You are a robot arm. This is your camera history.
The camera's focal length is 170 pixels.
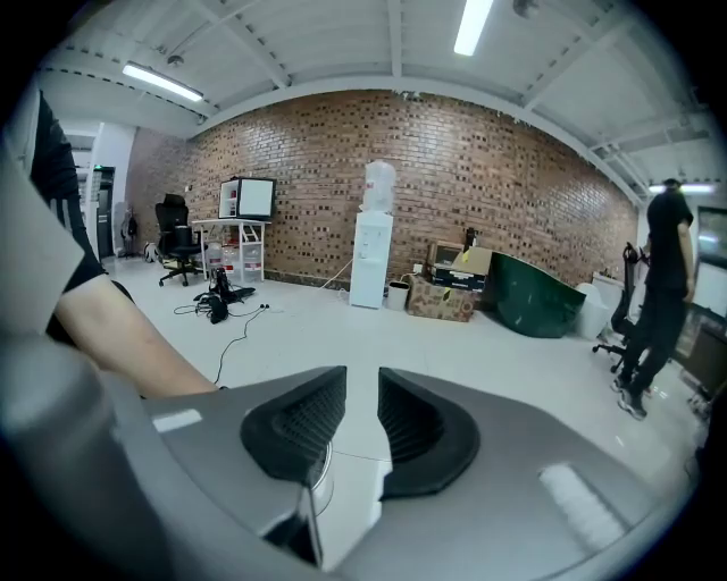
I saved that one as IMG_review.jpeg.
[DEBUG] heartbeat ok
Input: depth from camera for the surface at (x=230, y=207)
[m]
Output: 1.67 m
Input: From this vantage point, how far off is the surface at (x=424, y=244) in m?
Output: 1.72 m
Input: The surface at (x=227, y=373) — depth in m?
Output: 0.62 m
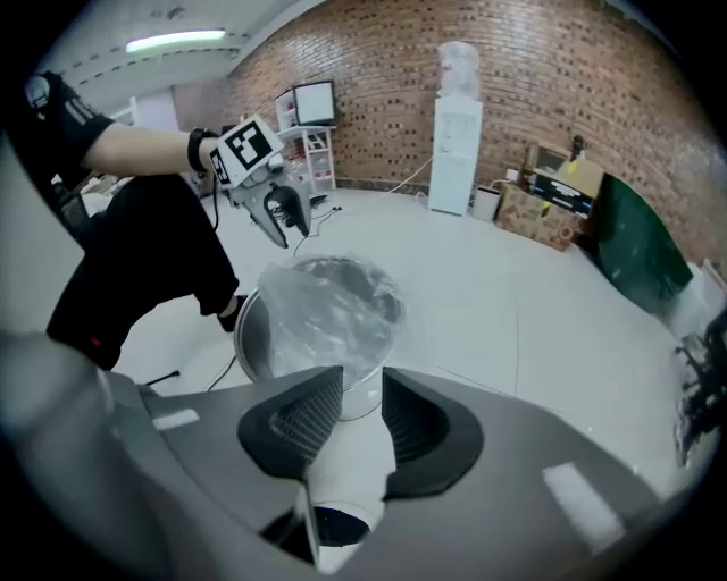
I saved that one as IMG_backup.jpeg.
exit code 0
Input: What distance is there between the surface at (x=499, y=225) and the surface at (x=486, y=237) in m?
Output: 0.27 m
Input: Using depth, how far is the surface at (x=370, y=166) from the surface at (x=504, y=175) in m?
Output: 1.33 m
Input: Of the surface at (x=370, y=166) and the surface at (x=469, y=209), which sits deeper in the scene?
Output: the surface at (x=370, y=166)
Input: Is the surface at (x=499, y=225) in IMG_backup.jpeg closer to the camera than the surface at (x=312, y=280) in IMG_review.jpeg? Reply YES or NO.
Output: YES
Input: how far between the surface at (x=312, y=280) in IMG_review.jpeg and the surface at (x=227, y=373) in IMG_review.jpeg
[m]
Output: 1.47 m
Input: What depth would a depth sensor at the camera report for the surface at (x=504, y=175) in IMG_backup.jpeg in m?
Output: 1.06 m
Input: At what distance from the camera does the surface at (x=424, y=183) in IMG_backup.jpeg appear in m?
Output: 1.51 m
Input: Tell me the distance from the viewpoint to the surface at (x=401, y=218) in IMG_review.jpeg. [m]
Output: 1.68 m
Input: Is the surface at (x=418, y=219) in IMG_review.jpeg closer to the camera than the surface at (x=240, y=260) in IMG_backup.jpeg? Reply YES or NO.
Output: NO
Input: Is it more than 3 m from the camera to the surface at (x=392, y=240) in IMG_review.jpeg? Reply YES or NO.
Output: NO
